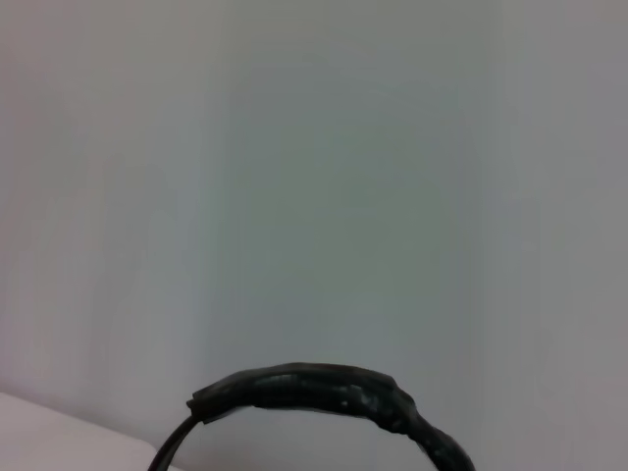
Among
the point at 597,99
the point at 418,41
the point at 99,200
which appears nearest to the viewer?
the point at 597,99

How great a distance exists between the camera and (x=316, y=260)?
530mm

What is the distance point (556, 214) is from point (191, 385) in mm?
386

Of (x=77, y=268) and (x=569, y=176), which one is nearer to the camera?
(x=569, y=176)

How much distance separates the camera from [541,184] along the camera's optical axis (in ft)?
1.438

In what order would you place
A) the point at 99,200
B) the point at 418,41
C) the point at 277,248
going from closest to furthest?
the point at 418,41 → the point at 277,248 → the point at 99,200

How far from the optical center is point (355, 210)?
0.510 m

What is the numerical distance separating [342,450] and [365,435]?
28mm

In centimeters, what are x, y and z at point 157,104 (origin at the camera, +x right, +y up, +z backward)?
(-16.7, 13.6, -61.2)

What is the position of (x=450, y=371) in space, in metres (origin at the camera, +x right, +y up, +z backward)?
(0.104, -0.107, -0.476)

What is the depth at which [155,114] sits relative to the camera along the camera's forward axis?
614 millimetres

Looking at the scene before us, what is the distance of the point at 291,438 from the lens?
55.1cm

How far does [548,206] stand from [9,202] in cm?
62.4

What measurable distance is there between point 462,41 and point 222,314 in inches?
13.00

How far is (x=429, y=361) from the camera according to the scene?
48.5cm

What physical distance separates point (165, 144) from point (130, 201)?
7.7 cm

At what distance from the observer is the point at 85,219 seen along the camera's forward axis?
26.41 inches

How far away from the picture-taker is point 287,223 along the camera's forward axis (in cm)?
54.3

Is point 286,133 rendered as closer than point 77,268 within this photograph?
Yes

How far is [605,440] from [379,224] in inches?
9.07

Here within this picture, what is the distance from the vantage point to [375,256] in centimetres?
50.3

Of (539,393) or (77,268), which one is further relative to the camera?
(77,268)

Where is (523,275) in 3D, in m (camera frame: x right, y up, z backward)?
(0.152, -0.029, -0.447)
